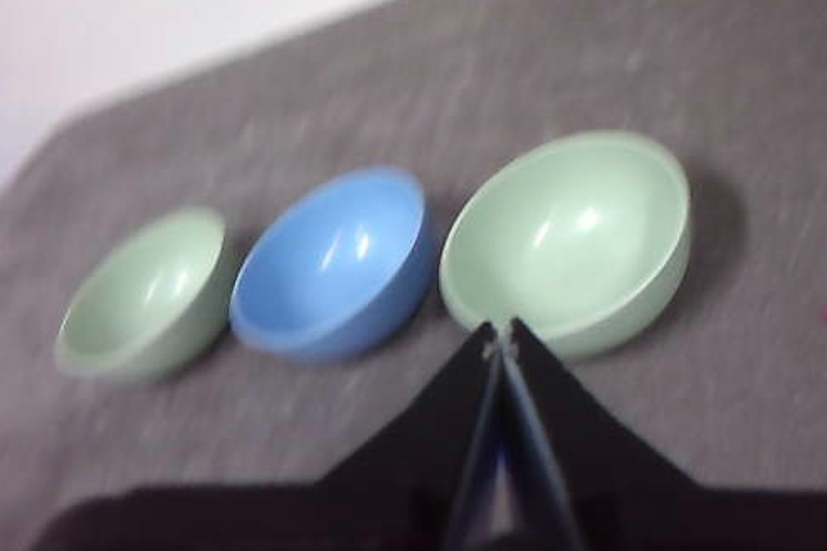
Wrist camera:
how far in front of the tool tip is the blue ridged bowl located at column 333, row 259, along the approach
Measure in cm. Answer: 36.7 centimetres.
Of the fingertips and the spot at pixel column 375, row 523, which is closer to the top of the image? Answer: The fingertips.
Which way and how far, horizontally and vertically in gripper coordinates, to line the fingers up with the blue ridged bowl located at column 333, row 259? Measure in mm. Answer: Left 117 millimetres and down 159 millimetres.
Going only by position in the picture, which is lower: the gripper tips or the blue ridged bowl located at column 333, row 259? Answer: The gripper tips.
